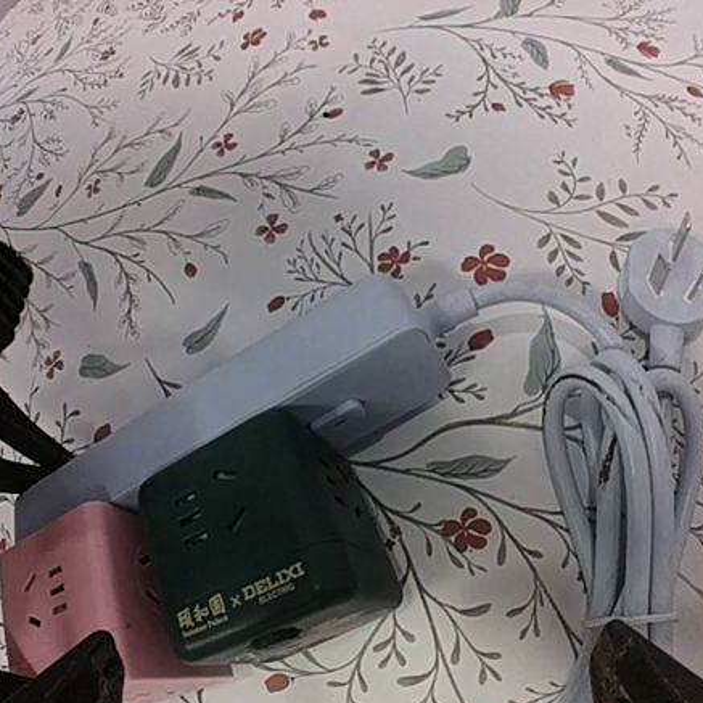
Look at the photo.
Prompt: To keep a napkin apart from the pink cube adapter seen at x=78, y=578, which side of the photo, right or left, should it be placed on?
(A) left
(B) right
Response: B

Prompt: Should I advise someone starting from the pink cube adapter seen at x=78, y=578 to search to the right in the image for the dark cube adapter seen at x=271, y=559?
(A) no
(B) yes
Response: B

